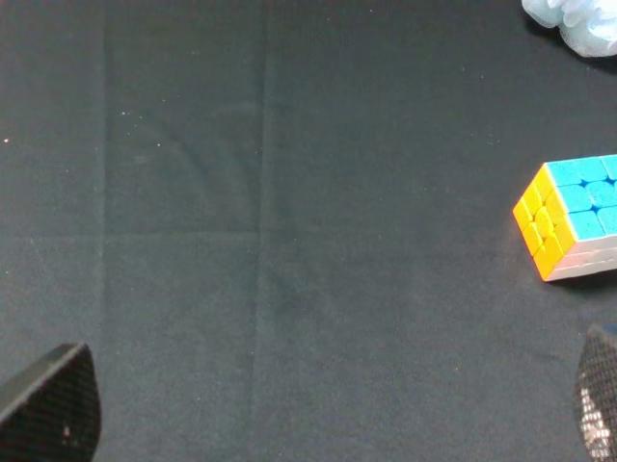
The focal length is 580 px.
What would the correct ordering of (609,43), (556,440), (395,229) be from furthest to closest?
(609,43), (395,229), (556,440)

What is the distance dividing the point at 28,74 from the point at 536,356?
0.42 m

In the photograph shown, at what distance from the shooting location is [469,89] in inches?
18.60

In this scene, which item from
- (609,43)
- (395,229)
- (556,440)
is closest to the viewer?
(556,440)

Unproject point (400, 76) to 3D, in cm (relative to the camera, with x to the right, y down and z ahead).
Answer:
(7.5, -12.3, 47.7)

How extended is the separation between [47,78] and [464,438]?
396 mm

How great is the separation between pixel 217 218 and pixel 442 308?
0.531 feet

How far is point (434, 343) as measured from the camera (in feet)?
1.19

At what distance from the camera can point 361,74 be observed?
0.48 m

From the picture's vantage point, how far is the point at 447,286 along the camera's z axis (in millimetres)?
384

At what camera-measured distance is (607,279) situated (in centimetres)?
39.0

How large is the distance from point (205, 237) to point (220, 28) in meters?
0.20

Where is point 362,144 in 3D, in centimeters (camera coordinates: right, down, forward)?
(4.2, -6.3, 44.0)

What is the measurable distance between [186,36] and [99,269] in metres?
0.22

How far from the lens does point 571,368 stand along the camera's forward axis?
1.177 ft

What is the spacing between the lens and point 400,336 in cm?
36.5

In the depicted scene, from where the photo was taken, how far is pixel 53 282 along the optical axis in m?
0.38

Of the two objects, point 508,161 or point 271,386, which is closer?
point 271,386

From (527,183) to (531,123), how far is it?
58 millimetres

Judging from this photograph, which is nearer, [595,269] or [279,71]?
[595,269]

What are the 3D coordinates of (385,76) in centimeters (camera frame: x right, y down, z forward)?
(6.3, -12.3, 47.7)

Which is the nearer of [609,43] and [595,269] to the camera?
[595,269]

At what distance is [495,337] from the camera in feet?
1.21
